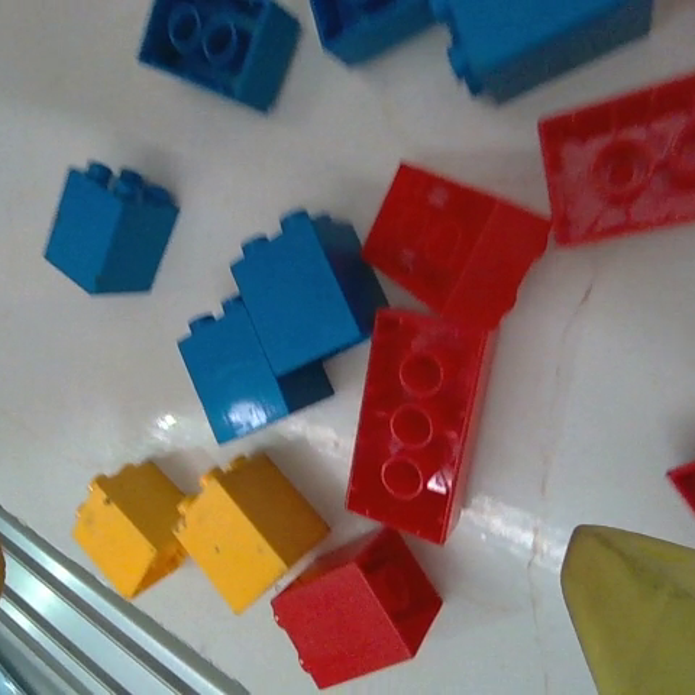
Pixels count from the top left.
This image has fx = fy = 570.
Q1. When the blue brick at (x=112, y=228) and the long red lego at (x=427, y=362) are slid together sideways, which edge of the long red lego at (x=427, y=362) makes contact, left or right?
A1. left

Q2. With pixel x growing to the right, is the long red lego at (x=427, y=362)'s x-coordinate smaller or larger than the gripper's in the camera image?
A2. larger

